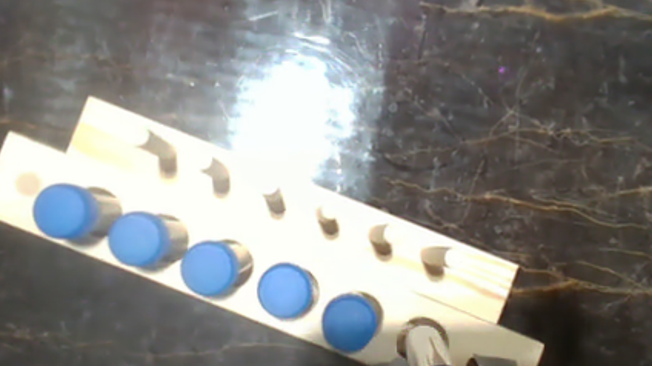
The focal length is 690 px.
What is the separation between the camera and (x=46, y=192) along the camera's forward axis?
0.25 meters

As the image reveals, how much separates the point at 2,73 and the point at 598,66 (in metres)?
0.32

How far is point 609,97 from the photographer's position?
37.8cm

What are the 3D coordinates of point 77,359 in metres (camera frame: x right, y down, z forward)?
(-0.130, 0.092, 0.359)

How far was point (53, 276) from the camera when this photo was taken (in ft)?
1.19

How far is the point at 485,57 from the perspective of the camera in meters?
0.38

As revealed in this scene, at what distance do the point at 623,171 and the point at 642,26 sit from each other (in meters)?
0.08

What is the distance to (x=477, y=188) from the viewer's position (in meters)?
0.37

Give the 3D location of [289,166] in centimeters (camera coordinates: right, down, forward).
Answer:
(-1.9, -0.9, 37.0)

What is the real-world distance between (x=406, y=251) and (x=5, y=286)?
0.21m

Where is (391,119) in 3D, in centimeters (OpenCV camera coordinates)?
(3.5, -3.4, 37.3)

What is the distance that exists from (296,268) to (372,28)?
16.8 centimetres

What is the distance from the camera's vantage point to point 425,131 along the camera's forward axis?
1.224 ft

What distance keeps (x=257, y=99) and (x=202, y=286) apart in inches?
5.62

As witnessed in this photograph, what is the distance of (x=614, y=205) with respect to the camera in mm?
374

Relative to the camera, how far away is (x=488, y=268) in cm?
35.5

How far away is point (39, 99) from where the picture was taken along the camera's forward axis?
0.37 meters
